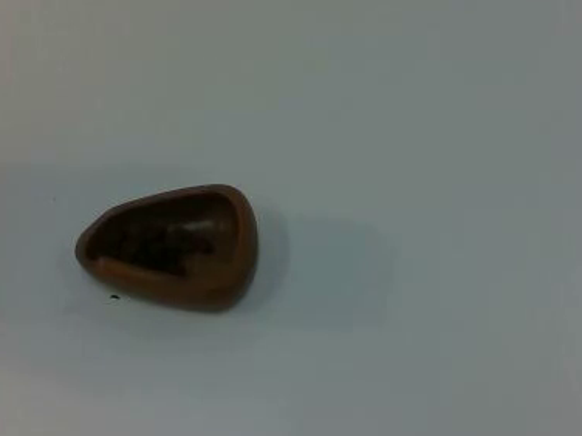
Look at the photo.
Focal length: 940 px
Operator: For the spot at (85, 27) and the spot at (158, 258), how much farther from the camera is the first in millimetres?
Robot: Looks like 163 mm.
